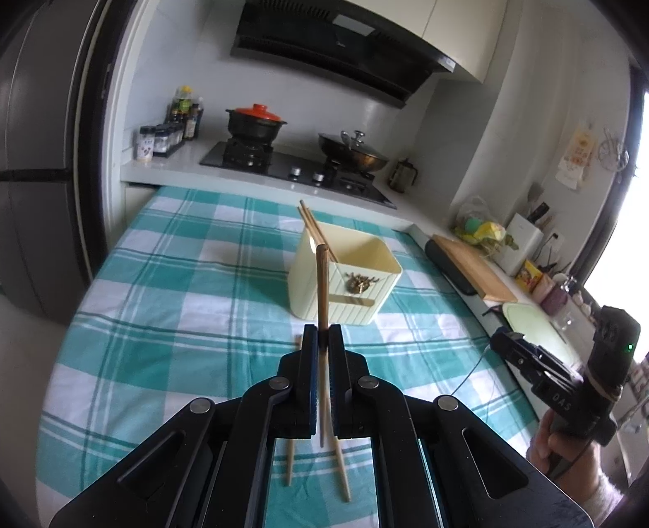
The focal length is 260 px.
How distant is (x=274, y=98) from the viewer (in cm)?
102.4

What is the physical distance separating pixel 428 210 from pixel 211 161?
97.3 cm

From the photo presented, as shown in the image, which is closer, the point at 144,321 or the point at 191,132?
the point at 144,321

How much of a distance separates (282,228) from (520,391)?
29.07 inches

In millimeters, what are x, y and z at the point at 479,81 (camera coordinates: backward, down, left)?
(-780, -838, -716)

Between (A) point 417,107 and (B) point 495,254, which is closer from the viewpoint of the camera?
(B) point 495,254

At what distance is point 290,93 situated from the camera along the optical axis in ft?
3.366

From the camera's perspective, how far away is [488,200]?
100.0cm

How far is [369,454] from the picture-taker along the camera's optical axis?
0.842 feet

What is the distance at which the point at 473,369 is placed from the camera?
44.4 centimetres

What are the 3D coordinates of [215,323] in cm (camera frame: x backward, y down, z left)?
(-35.1, 8.9, 16.3)

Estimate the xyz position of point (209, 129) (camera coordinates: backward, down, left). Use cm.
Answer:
(-102.5, -65.5, 55.5)

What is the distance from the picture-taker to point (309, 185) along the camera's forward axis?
2.778 feet

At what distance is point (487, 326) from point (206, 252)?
693 mm

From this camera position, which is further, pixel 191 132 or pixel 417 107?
pixel 417 107

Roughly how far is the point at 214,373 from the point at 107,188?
64.4 centimetres

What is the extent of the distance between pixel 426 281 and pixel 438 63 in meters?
0.908

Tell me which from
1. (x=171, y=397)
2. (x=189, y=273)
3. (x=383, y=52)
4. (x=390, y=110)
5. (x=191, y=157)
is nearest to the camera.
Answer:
(x=171, y=397)

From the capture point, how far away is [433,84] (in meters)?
1.095

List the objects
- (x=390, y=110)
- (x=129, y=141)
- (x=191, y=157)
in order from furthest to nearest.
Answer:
(x=390, y=110), (x=191, y=157), (x=129, y=141)

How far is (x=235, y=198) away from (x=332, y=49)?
0.793 metres

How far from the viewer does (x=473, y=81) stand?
81.8 cm

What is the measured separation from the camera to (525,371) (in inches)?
6.07
